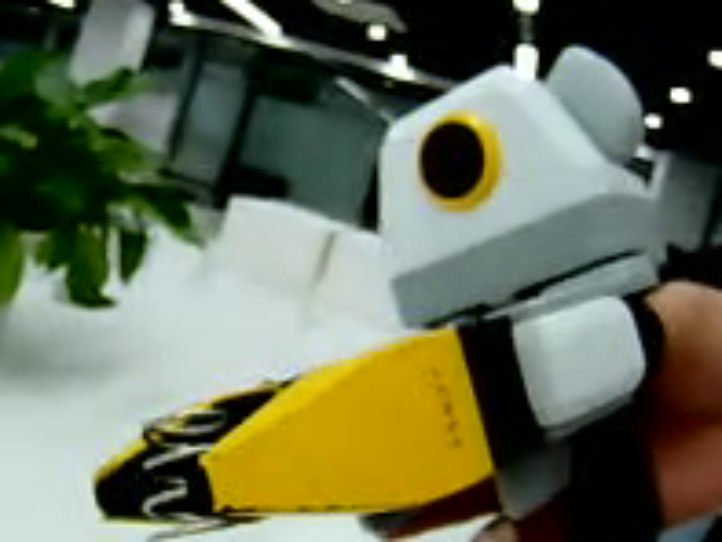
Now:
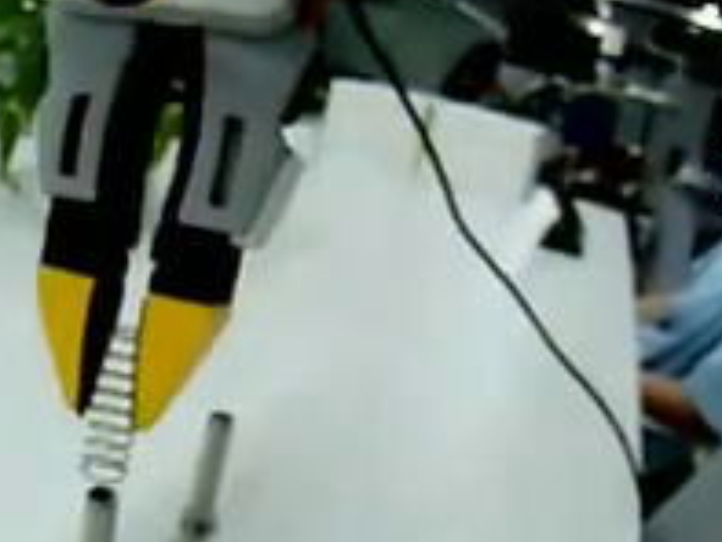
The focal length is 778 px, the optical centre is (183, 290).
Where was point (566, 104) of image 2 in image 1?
hidden
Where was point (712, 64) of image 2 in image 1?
hidden
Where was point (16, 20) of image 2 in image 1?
out of view
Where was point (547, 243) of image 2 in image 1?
hidden
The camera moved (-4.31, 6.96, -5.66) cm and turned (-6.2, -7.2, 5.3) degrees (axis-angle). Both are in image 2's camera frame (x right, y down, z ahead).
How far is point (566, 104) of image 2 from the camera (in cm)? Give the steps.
In image 1: hidden, so can't triangulate
Depth ≈ 428.0 cm
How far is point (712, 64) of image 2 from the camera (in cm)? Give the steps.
In image 1: hidden, so can't triangulate
Depth ≈ 469.1 cm
